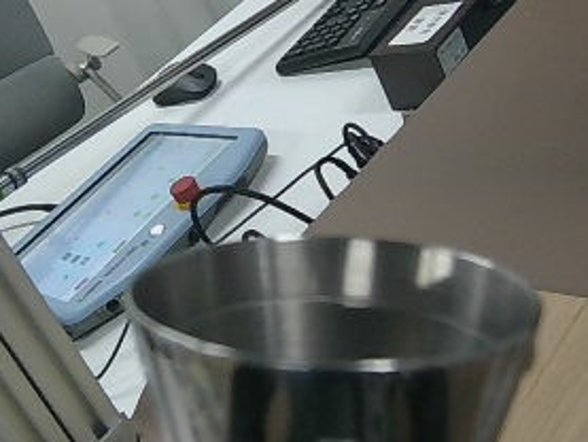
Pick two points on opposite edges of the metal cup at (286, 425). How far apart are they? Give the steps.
Actual size ~ 6.7 cm
Opposite edges: (166, 425), (499, 425)
Size in the image = 499 - 166 = 333 px
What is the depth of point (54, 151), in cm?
116.1
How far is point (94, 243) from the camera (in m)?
1.026
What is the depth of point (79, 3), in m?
2.886
